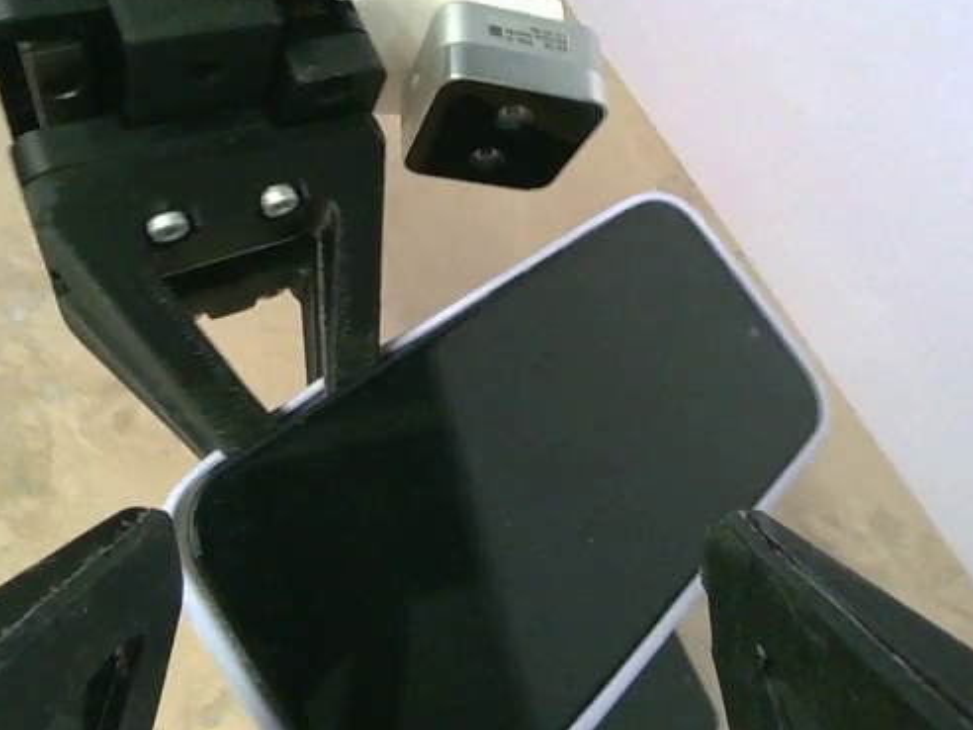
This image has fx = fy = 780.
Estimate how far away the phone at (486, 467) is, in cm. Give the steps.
Real size ≈ 7.6 cm
Endpoints: (405, 336), (624, 691)
Size in pixels = √((624 - 405)² + (691 - 336)²) = 417 px
Depth = focal length · real size / size in pixels = 780 · 7.6 / 417 = 14.2 cm
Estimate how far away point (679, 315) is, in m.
0.184
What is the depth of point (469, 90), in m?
0.171
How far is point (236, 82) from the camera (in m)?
0.140
